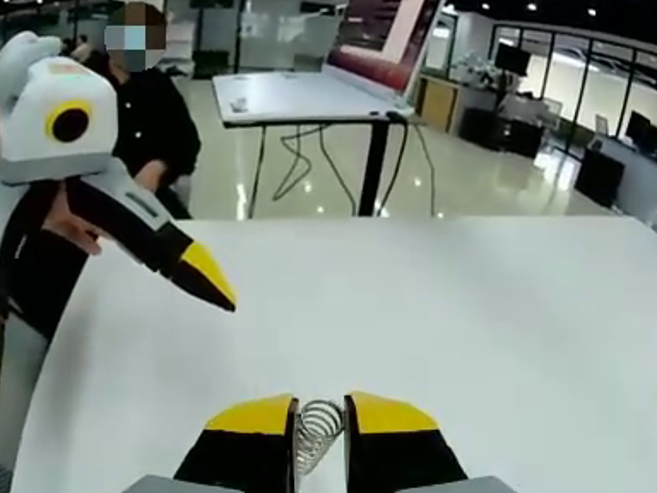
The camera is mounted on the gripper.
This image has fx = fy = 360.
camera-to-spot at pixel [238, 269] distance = 37.7 cm.
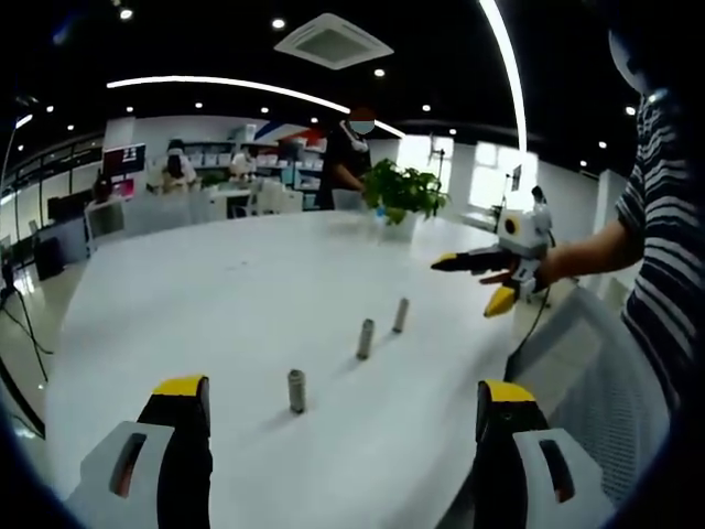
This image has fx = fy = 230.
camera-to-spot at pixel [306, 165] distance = 471.3 cm.
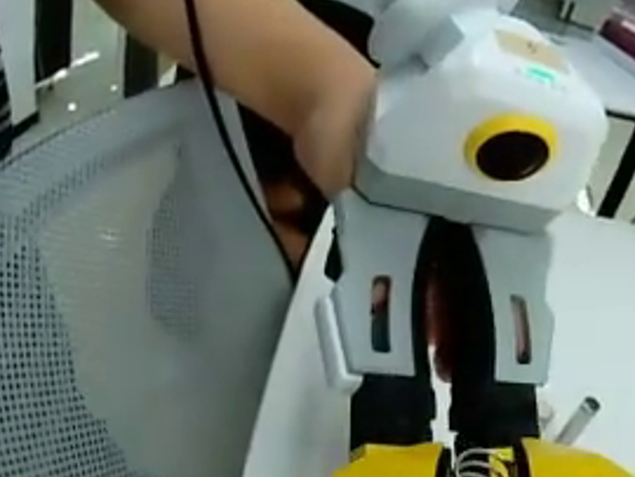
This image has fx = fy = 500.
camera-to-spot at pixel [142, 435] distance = 23.8 cm.
